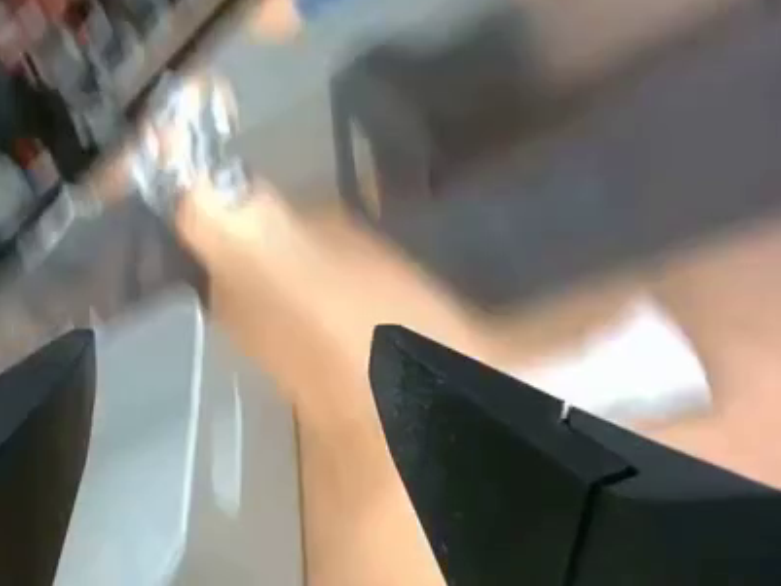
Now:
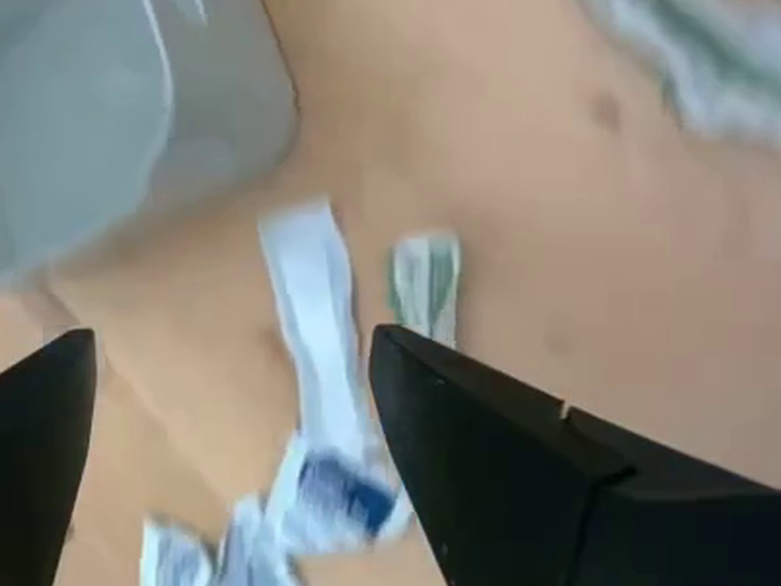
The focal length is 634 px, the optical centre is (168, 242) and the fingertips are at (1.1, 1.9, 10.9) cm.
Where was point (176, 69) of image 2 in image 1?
[189, 542]
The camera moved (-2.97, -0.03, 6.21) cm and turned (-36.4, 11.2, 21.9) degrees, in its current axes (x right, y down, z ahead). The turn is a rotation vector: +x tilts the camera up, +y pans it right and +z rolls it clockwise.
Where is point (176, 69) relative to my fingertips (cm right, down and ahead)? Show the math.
In image 1: (189, 542)
Lens distortion: small
Without the rotation = (189, 542) rotated by (36.4, -11.2, -21.9) degrees = (94, 123)
Shift in x = 94 − 176 = -82 px
Pixels from centre = 94 − 168 = -74 px
Depth = (focal length × move right − pixels from centre × move ahead) ÷ shift = (634 × (-2.97) − (-74) × 6.21) ÷ (-82) = (-1882.98 − (-459.54)) ÷ (-82) = -1423.44 ÷ (-82) = 17.4 cm
Right of the camera = (x − centre x) × depth ÷ focal length = (176 − 168) × 17.4 ÷ 634 = 0.2 cm
Down from the camera = (y − centre y) × depth ÷ focal length = (69 − 242) × 17.4 ÷ 634 = -4.7 cm
Offset = (right, down, depth) − fingertips = (0.2, -4.7, 17.4) − (1.1, 1.9, 10.9) = (-0.9, -6.6, 6.5) cm
Between the fingers? no
